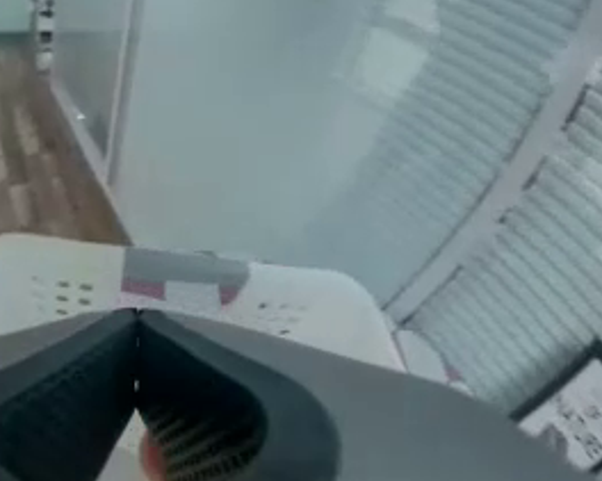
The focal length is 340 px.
camera to the basket at (x=174, y=283) distance pls
Tell me briefly.
It's roughly 21.6 centimeters from the lens.
depth of the surface at (x=163, y=229) relative to the surface at (x=176, y=53), how much more
Tell me briefly.
I'd say 31.4 centimeters.
What is the depth value of the surface at (x=131, y=283)? Tell me briefly.
20.3 centimeters.
Camera distance of the surface at (x=302, y=229)? Tell me briefly.
I'd say 75.8 centimeters.
Distance between the surface at (x=208, y=87) and the basket at (x=174, y=283) please
Tell me briefly.
Straight line: 74.0 centimeters.
Work out how far the surface at (x=163, y=229) is from the surface at (x=418, y=295). Tell me briefly.
About 86.5 centimeters.
Between the surface at (x=418, y=295) and the surface at (x=208, y=87), what's closest to the camera? Tell me briefly.
I'd say the surface at (x=418, y=295).
